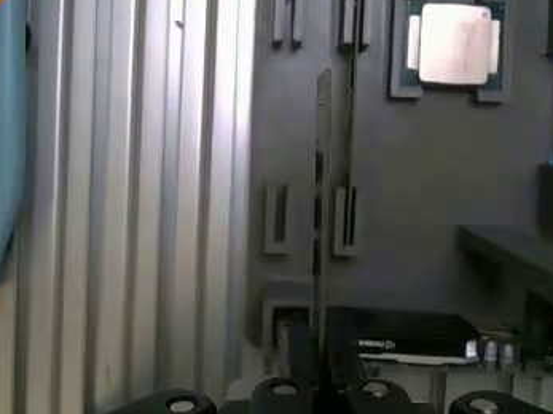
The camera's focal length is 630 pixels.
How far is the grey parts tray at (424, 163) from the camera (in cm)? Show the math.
Actual size ≈ 16.4 cm
Opposite edges: (250, 149), (543, 164)
Size in pixels = √((543 - 250)² + (164 - 149)²) = 293 px
Distance = focal length × actual size / size in pixels = 630 × 16.4 / 293 = 35.3 cm
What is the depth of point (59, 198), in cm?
35.3
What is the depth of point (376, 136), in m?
0.347
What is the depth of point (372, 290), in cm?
34.7
